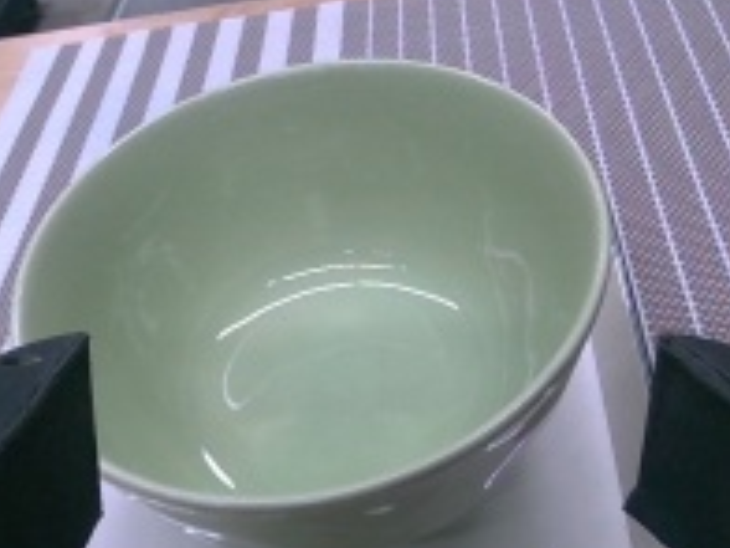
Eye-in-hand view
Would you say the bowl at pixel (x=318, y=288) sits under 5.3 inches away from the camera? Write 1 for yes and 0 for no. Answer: 0
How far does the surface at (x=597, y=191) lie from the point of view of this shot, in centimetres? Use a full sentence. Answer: Along the camera's viewing axis, the surface at (x=597, y=191) is 16.0 centimetres out.
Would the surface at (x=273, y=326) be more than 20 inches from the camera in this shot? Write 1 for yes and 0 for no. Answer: 0
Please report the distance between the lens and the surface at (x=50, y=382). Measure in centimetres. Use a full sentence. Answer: The range from the camera to the surface at (x=50, y=382) is 8.1 centimetres.
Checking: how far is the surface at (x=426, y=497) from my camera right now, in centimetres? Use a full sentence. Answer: The distance between the lens and the surface at (x=426, y=497) is 13.8 centimetres.
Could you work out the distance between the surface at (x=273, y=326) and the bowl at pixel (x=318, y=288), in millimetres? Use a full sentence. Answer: The direct distance between the surface at (x=273, y=326) and the bowl at pixel (x=318, y=288) works out to 17 millimetres.
